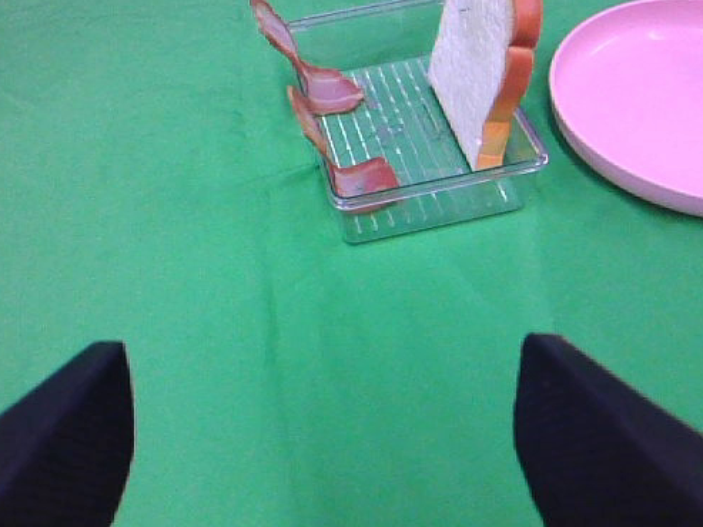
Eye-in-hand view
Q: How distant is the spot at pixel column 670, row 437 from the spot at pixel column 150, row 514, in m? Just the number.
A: 0.319
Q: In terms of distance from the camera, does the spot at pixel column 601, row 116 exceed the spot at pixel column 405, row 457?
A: Yes.
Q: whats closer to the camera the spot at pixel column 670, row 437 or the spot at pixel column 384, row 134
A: spot at pixel column 670, row 437
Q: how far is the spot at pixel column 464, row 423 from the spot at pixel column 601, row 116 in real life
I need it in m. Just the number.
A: 0.249
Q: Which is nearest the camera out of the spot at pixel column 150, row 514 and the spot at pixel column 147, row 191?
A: spot at pixel column 150, row 514
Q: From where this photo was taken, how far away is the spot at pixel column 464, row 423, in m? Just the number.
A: 0.378
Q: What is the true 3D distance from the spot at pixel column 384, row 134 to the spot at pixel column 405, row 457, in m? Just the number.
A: 0.236
